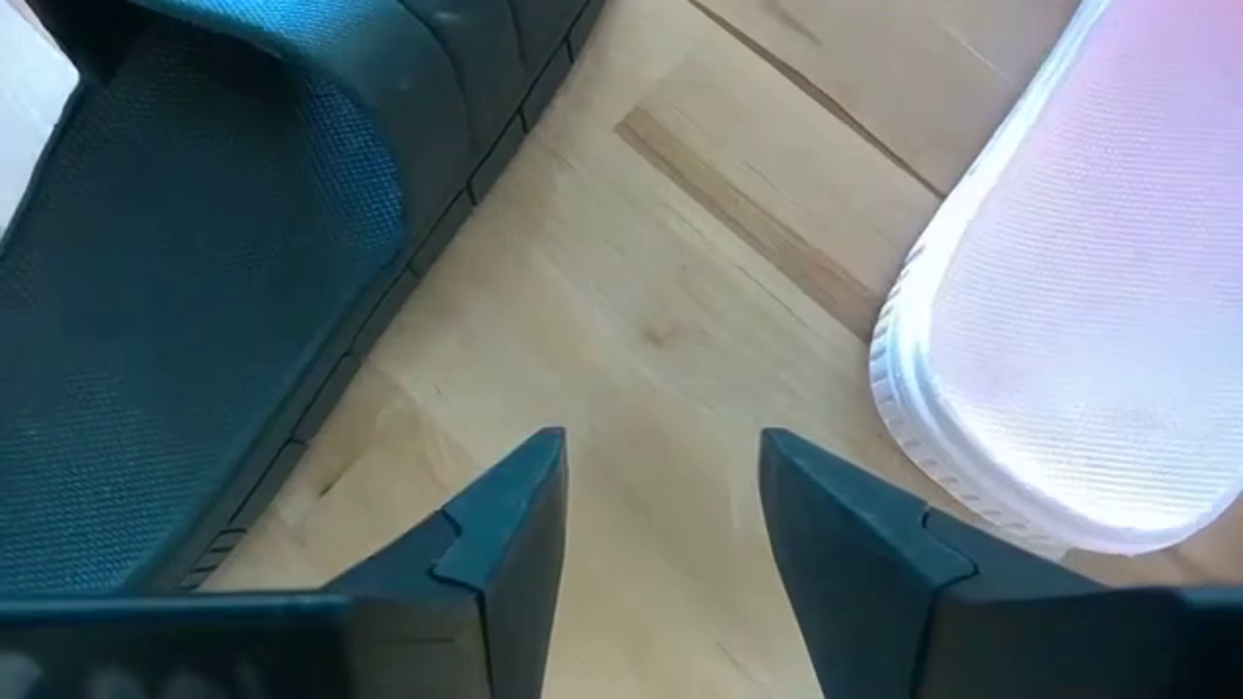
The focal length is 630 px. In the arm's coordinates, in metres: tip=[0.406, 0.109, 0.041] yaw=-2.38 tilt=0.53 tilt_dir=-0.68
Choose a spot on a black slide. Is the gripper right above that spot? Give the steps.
Black slide: at (292, 133)
Spot straight below the gripper: (677, 458)
Error right in the image ≈ -0.087 m
Error up in the image ≈ 0.074 m
Image right, in the arm's axes = (cos(yaw), sin(yaw)) = (cos(-2.38), sin(-2.38)) = (-0.724, -0.690)
Image up, in the arm's axes = (-sin(yaw), cos(yaw)) = (0.690, -0.724)
Move = error right × image right + error up × image up = -0.087 × (-0.724, -0.690) + 0.074 × (0.690, -0.724) = (0.114, 0.006) m
New position = tip + move = (0.406, 0.109) + (0.114, 0.006) = (0.520, 0.115) m
Length of the move = √(0.114² + 0.006²) = 0.114 m
Lined up (within 0.02 m)? 0.114 ≥ 0.02, so no
